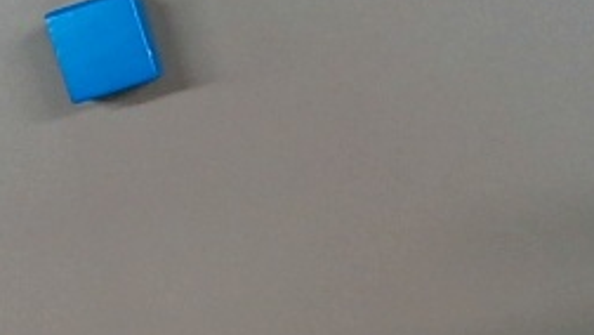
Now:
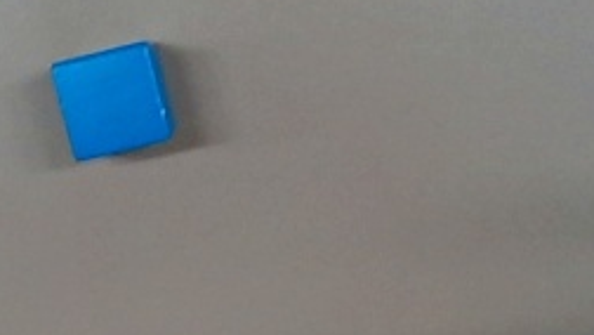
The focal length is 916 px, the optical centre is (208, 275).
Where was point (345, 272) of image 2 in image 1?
[329, 198]
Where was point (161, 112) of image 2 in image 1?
[148, 53]
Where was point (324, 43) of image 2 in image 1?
out of view
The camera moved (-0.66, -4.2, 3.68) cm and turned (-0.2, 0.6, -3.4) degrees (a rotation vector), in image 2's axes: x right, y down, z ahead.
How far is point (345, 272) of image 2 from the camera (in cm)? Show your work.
Match in image 1: (329, 198)
Lens distortion: small
Without the rotation = (329, 198) rotated by (0.2, -0.6, 3.4) degrees = (324, 202)
Disparity in y = 202 - 272 = -70 px
Pixels from centre = 202 - 275 = -73 px
Depth = (focal length * move down - pixels from centre * move ahead) / disparity = (916 * (-4.2) - (-73) * 3.68) / (-70) = (-3847.2 - (-268.64)) / (-70) = -3578.56 / (-70) = 51.1 cm
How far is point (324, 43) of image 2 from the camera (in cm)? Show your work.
Match in image 1: out of view, so can't triangulate
Estimated depth ≈ 48.4 cm
